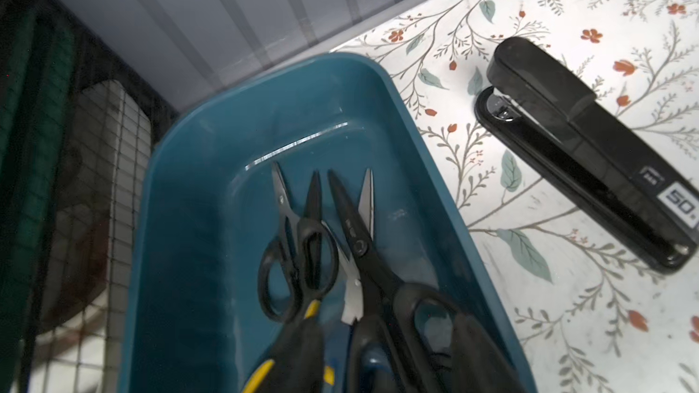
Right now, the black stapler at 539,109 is 15.2 centimeters from the gripper tips.
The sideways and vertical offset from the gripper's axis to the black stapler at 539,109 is 8.4 centimeters to the right and 2.3 centimeters up.
